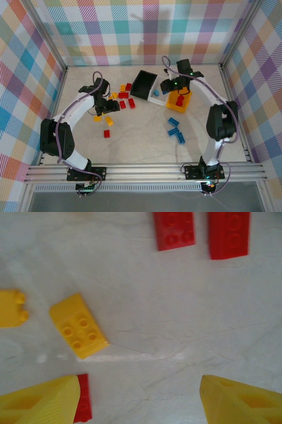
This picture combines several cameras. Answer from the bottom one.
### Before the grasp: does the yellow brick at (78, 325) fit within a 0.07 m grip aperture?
yes

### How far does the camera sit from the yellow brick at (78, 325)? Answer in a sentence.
The yellow brick at (78, 325) has a depth from the camera of 0.157 m.

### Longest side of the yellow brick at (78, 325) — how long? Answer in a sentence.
The true length of the yellow brick at (78, 325), not its pixel size, is 0.060 m.

